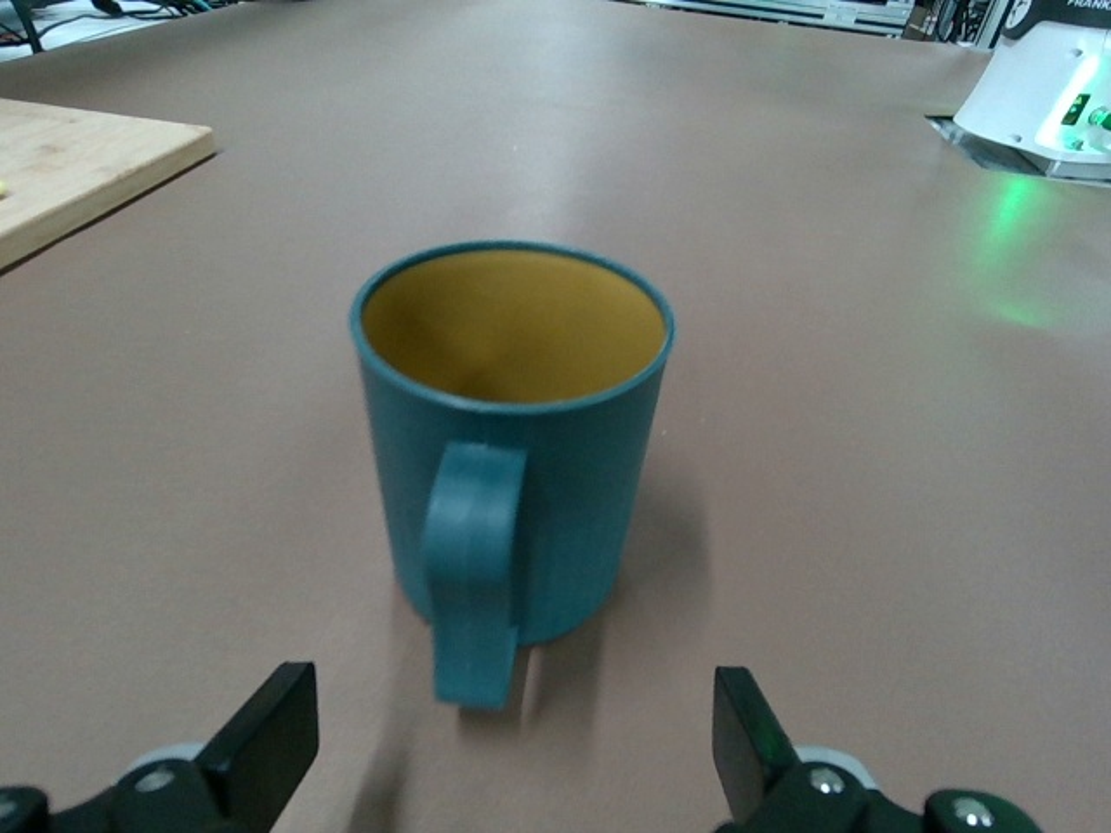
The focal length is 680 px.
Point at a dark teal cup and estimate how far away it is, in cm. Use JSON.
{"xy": [511, 356], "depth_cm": 21.6}
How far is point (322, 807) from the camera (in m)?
0.17
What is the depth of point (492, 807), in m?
0.17
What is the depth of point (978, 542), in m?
0.25
